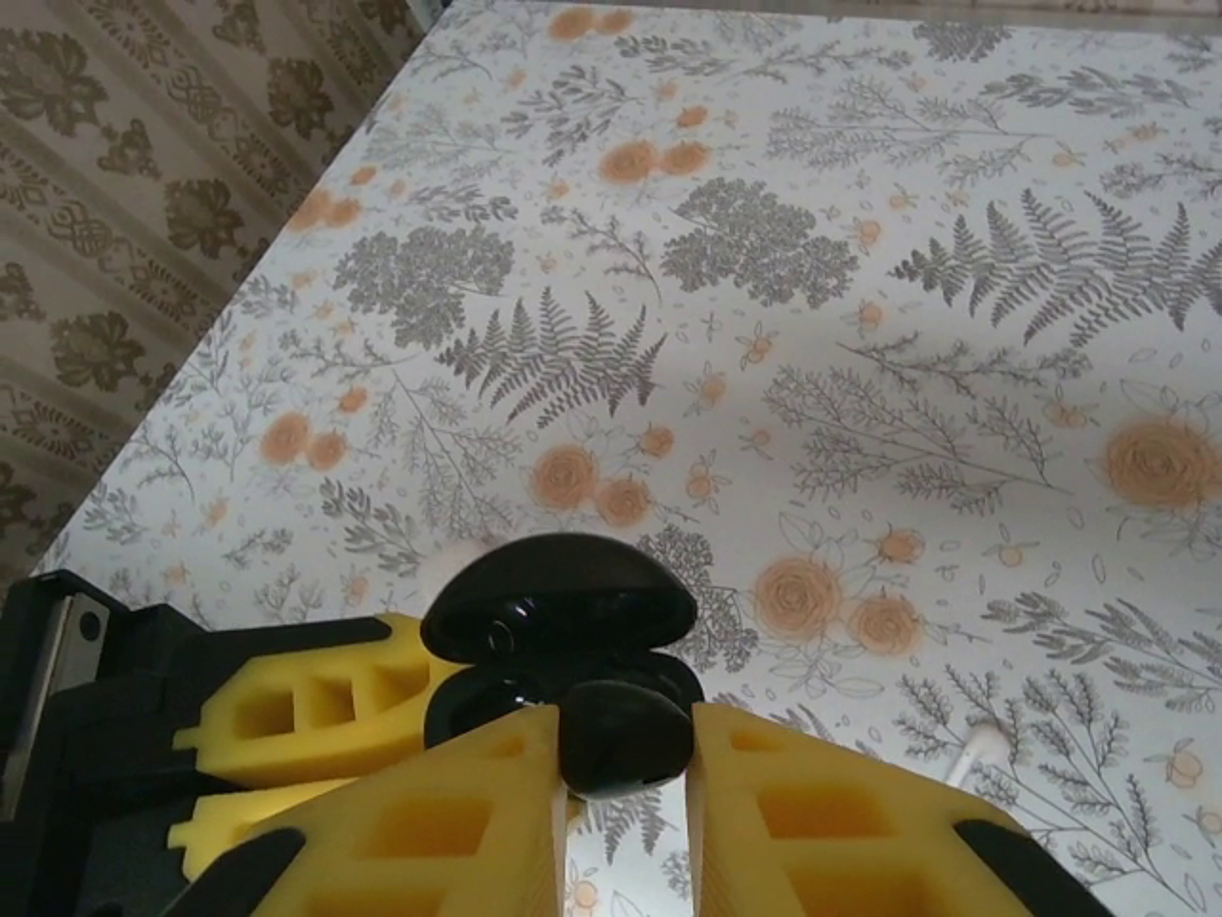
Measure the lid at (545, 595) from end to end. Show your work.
Physical span ~ 4.1 cm
Edges: (432, 605), (681, 584)
Span in pixels = sqrt((681 - 432)**2 + (605 - 584)**2) = 250 px
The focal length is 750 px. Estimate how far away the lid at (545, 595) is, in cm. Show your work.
Distance from the camera = focal length * physical span / span in pixels = 750 * 4.1 / 250 = 12.3 cm
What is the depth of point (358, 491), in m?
0.473
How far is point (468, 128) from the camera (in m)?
0.595
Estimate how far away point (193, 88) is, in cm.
59.4
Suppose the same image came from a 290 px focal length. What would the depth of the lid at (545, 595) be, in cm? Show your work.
Distance from the camera = focal length * physical span / span in pixels = 290 * 4.1 / 250 = 4.8 cm
